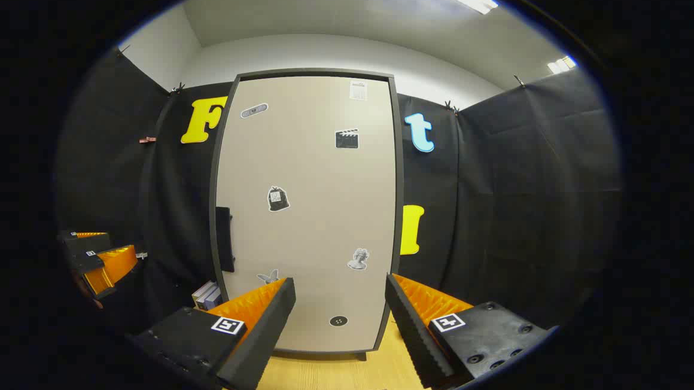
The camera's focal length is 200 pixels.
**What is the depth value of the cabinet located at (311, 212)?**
308 mm

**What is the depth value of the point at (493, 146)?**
690 mm

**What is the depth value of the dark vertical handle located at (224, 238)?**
277 mm

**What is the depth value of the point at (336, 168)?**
316 mm

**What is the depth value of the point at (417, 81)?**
1173 mm

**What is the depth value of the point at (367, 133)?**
326 mm

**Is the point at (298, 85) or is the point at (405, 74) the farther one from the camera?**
the point at (405, 74)

